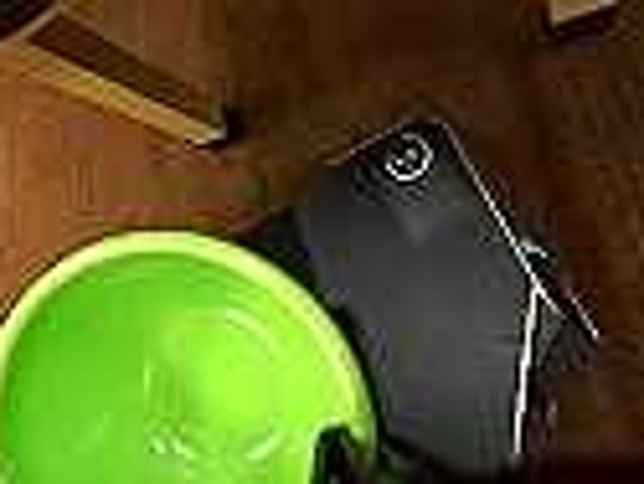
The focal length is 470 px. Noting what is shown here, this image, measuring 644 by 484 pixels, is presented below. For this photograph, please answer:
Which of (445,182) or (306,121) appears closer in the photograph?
(445,182)

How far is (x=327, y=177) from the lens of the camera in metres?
0.621

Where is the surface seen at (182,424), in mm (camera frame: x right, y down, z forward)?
(-50, 66, 165)

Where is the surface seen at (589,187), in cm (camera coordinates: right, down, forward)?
(39.4, -8.0, 71.9)

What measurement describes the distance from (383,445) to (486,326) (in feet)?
1.220

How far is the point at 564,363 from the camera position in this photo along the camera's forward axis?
0.502 m

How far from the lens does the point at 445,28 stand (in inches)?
32.98

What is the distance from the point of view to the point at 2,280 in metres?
1.454

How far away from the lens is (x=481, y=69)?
31.68 inches

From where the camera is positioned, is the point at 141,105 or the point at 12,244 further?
the point at 12,244

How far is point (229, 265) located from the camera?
14.7 cm

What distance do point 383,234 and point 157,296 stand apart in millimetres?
425

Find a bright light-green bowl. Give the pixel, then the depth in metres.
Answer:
(167, 368), 0.168 metres

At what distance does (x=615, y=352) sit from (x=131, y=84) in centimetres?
85.2

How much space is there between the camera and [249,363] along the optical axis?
6.56 inches

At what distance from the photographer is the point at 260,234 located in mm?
719

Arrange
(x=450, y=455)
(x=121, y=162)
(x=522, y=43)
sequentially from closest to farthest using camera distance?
(x=450, y=455) → (x=522, y=43) → (x=121, y=162)

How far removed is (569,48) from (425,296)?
19.69 inches
